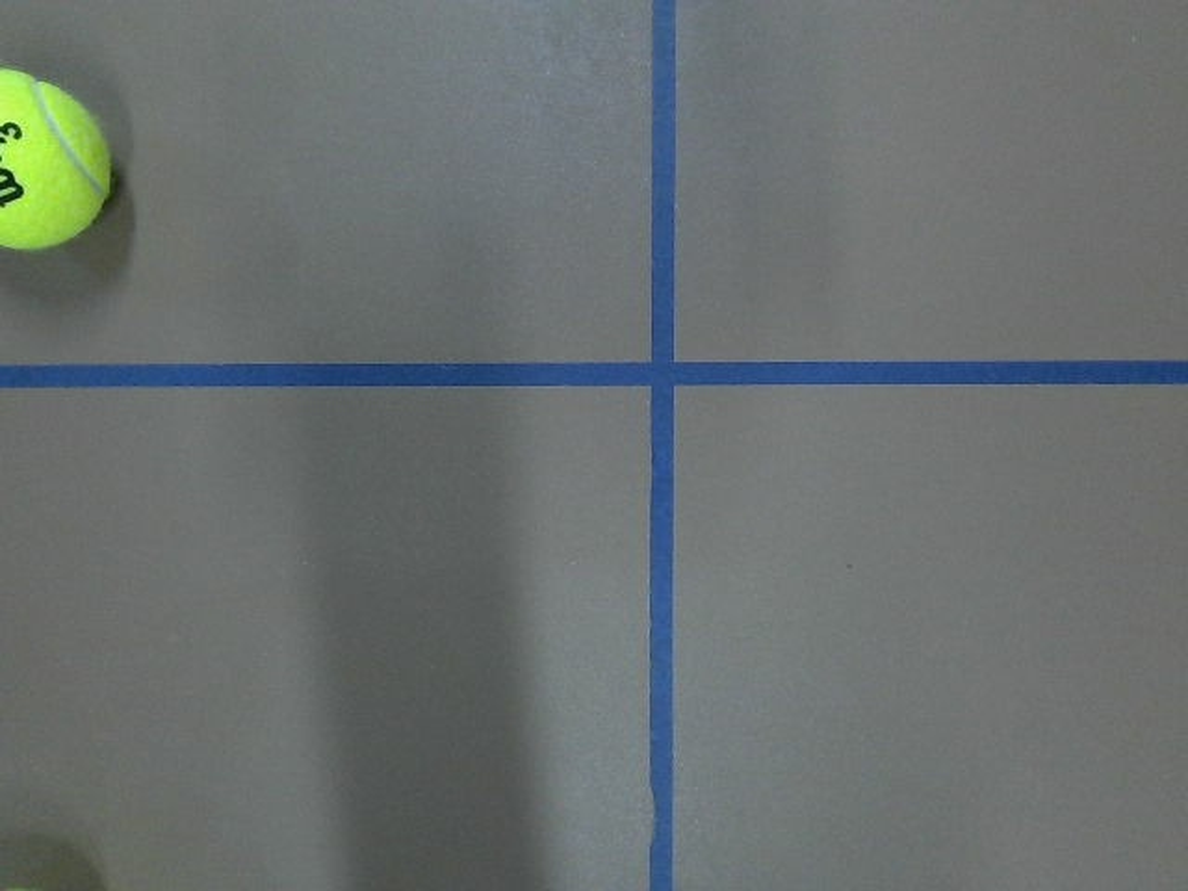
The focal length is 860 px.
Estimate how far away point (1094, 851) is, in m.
0.373
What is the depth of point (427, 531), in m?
0.377
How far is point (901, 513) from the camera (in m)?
0.372
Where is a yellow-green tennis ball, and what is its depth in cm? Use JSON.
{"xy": [56, 162], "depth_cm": 32.5}
